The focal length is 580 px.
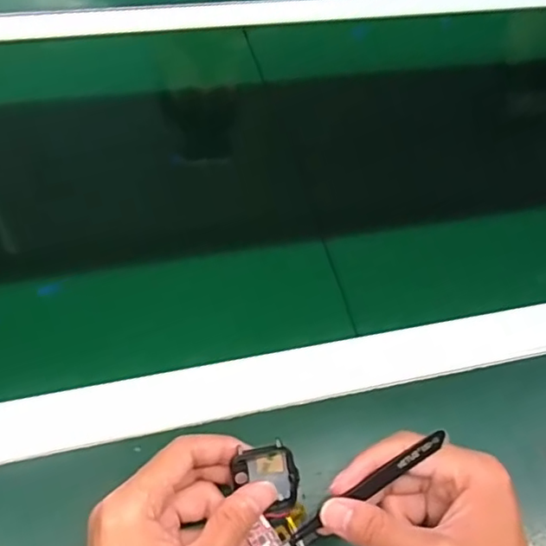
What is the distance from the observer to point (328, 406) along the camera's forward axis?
0.415 meters

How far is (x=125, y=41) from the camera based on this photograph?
116.2 centimetres

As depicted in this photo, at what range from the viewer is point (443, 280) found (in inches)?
21.03

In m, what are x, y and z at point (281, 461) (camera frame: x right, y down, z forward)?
(0.005, 0.111, 0.343)

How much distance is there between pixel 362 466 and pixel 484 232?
313 mm

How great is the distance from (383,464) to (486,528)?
0.196 ft

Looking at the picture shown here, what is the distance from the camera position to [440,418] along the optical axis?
413 mm

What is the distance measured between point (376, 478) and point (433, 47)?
3.677ft

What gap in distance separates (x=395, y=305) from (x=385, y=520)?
0.229 m

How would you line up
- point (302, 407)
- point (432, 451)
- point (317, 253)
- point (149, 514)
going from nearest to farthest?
point (149, 514) < point (432, 451) < point (302, 407) < point (317, 253)

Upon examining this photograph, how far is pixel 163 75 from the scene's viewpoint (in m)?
1.187

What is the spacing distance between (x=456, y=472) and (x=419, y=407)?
100mm

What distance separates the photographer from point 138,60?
1.179 m

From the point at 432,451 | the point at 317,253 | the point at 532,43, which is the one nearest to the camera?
the point at 432,451

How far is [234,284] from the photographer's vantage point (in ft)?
1.677

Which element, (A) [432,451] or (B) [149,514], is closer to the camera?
(B) [149,514]

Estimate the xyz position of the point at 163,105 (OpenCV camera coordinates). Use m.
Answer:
(-0.233, -0.360, 1.230)

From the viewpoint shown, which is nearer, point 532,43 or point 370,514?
point 370,514

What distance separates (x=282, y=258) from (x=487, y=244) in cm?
20.1

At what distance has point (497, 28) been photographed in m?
1.195

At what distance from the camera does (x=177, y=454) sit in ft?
1.036

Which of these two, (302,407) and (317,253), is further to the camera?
(317,253)

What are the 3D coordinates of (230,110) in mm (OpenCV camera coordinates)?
(-90, -344, 1215)
